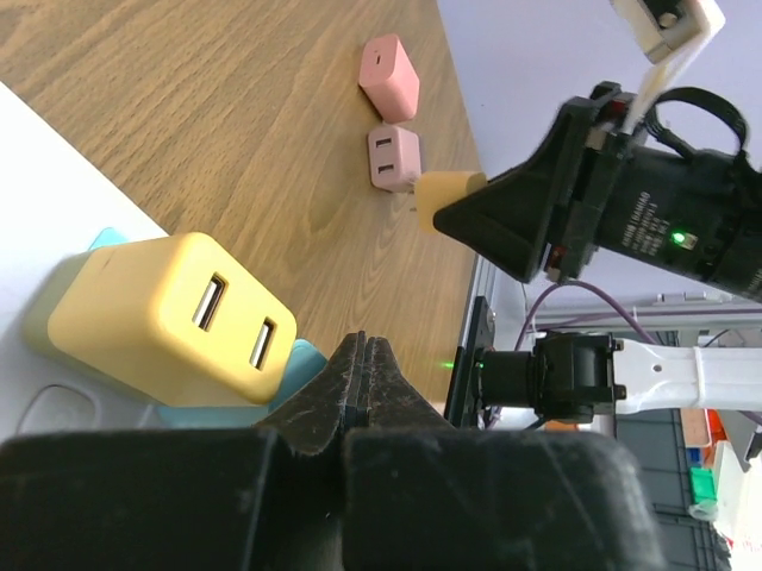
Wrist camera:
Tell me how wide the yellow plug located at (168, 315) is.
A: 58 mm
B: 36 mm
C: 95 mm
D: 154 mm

A

